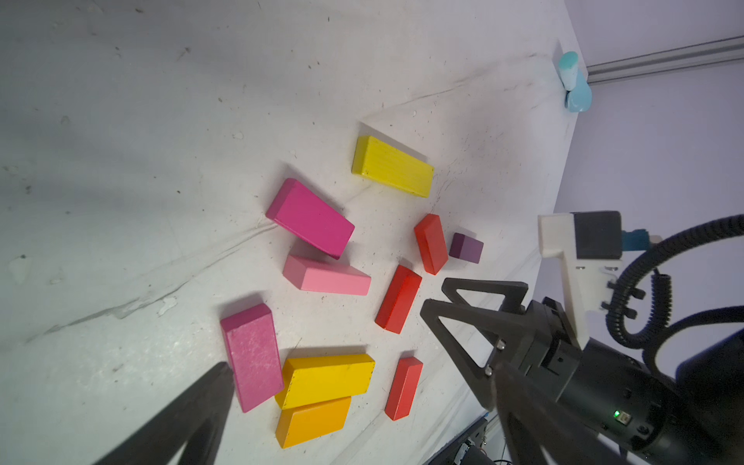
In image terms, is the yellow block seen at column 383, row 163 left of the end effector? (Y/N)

N

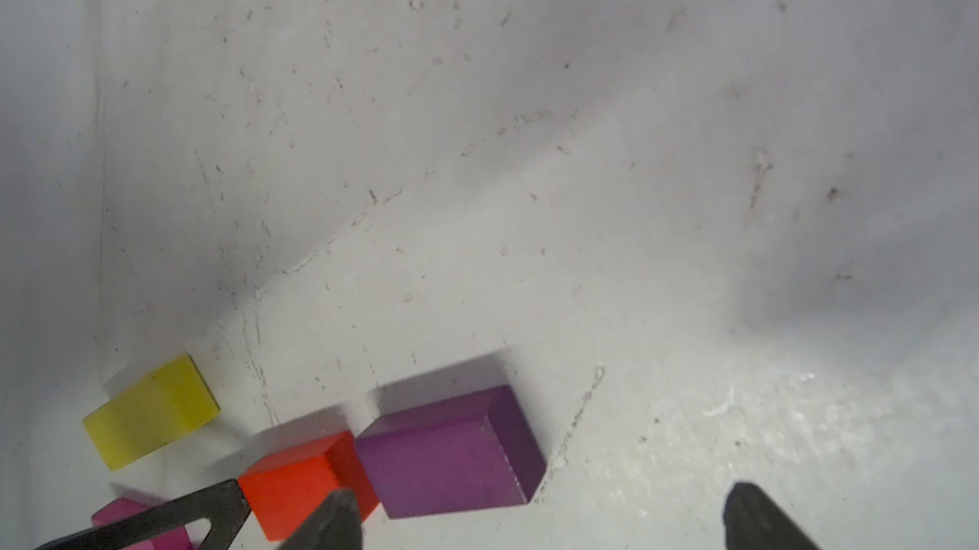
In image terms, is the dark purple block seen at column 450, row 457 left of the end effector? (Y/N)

Y

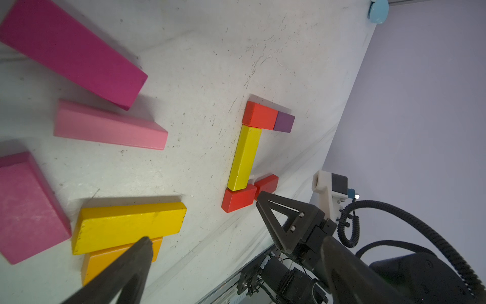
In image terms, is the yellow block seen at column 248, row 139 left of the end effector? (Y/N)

N

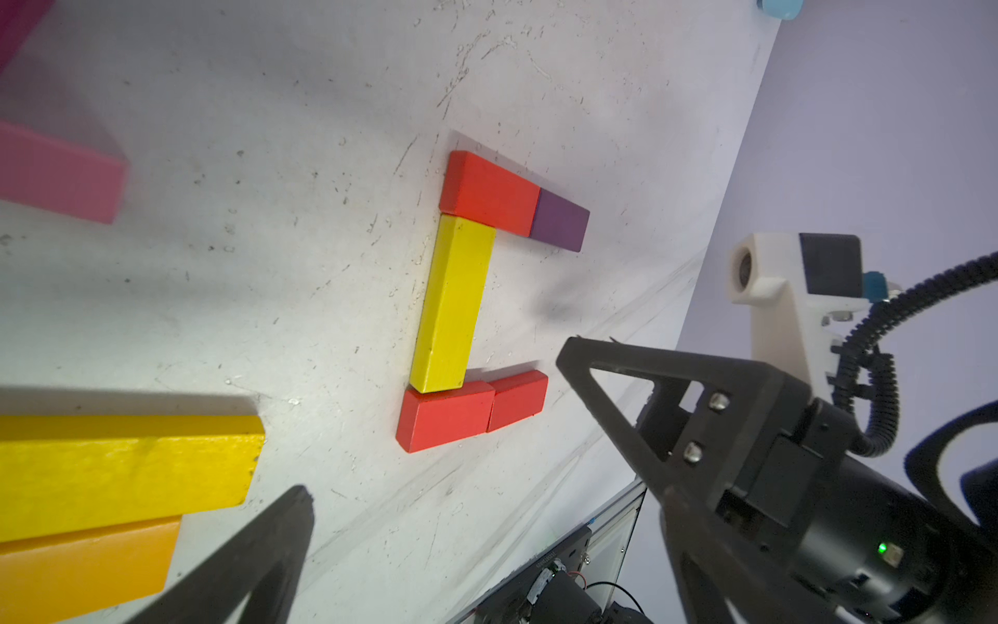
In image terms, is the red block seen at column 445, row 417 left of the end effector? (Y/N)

Y

